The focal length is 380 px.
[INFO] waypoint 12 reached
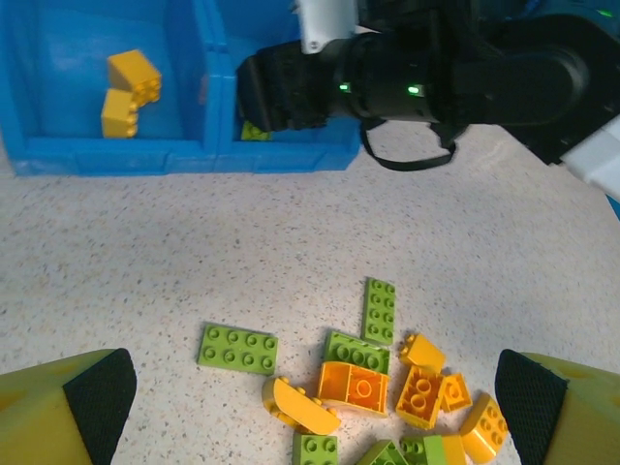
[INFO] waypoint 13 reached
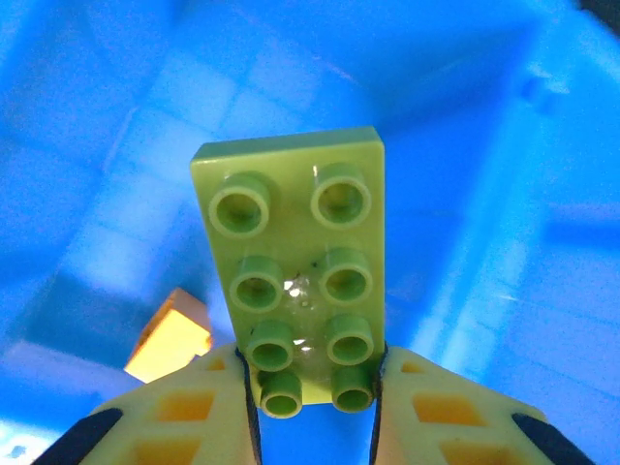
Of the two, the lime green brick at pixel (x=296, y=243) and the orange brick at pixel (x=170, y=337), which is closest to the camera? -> lime green brick
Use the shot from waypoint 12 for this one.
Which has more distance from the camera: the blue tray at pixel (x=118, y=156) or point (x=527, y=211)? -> point (x=527, y=211)
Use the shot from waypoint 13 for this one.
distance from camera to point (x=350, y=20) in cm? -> 17.8
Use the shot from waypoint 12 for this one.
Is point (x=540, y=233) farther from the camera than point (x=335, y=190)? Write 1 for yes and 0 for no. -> 1
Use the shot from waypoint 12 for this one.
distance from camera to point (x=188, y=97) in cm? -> 36.3
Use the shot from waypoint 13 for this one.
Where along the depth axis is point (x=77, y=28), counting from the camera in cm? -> 11.9
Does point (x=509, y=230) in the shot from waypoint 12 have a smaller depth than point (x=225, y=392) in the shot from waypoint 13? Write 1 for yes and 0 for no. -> 0
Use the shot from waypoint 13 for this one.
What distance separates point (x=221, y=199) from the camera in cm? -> 6.6
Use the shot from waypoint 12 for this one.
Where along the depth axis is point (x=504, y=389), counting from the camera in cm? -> 9.0
